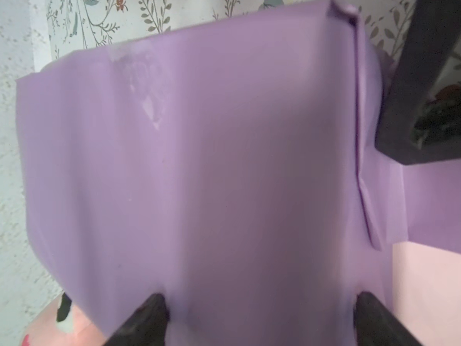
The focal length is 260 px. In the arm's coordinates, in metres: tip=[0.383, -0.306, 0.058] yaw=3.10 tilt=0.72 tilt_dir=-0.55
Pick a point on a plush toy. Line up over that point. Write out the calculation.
Plush toy: at (61, 338)
Going straight down, the gripper lands at: (325, 248)
Error right in the picture ≈ -0.215 m
Error up in the picture ≈ -0.115 m
Picture right, in the arm's axes = (cos(yaw), sin(yaw)) = (cos(3.10), sin(3.10)) = (-0.999, 0.042)
Picture up, in the arm's axes = (-sin(yaw), cos(yaw)) = (-0.042, -0.999)
Move = error right × picture right + error up × picture up = -0.215 × (-0.999, 0.042) + (-0.115) × (-0.042, -0.999) = (0.220, 0.106) m
Goal = tip + move = (0.383, -0.306) + (0.220, 0.106) = (0.603, -0.200) m
Length of the move = √(0.220² + 0.106²) = 0.244 m
Lined up to begin with (within 0.02 m)? 0.244 ≥ 0.02, so no
